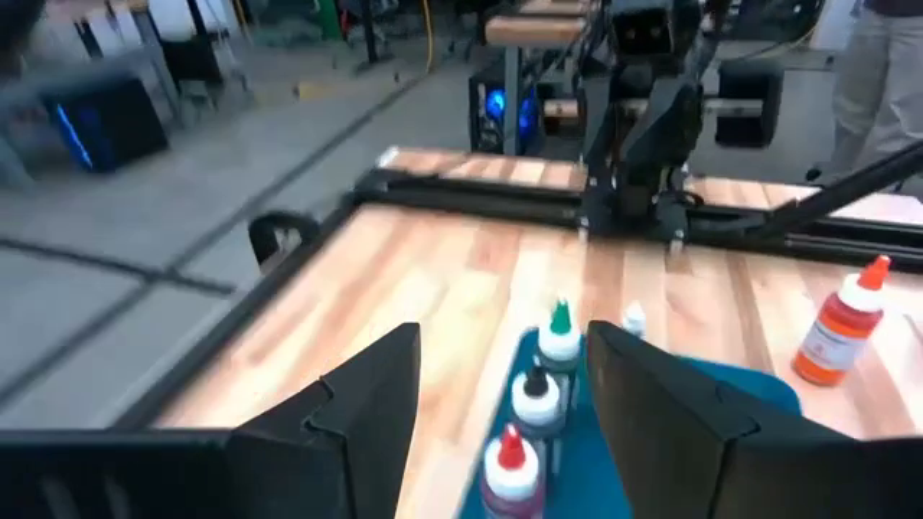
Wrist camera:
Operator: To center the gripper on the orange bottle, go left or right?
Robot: Right
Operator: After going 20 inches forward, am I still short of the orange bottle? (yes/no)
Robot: No
